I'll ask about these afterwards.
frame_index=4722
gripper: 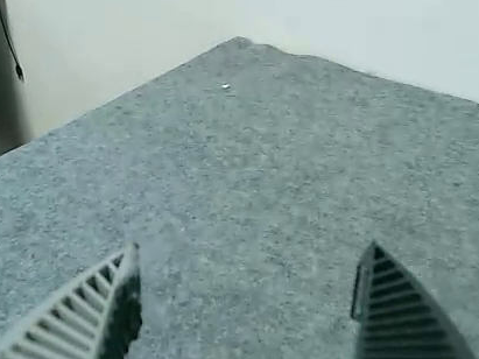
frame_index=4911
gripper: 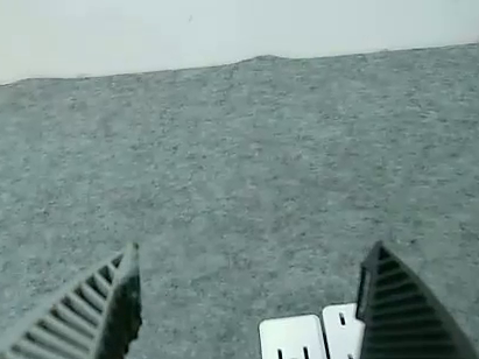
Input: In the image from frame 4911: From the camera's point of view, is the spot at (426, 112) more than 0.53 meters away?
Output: no
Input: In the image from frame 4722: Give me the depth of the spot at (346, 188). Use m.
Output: 0.382 meters
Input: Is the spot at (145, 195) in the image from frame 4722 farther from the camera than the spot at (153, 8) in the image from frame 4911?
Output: no
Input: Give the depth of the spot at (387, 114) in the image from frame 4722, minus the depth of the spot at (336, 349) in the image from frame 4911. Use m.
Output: 0.208 meters
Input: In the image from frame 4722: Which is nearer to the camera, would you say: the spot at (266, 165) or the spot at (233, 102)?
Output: the spot at (266, 165)
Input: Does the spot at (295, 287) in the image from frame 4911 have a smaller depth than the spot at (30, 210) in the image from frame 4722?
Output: yes
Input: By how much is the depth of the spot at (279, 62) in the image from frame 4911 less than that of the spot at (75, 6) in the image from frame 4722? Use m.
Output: 0.276 meters
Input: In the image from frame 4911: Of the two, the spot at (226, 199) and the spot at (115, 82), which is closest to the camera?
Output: the spot at (226, 199)
